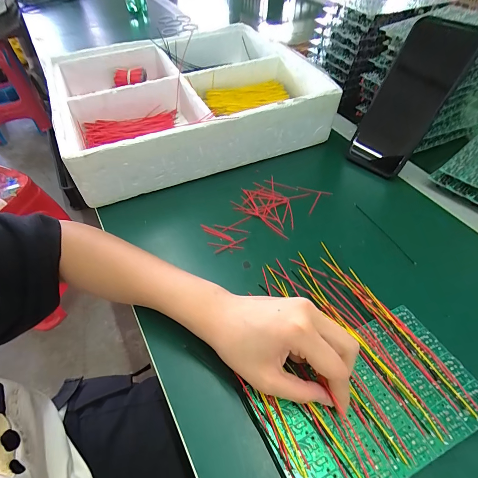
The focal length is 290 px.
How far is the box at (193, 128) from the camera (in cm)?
47.7
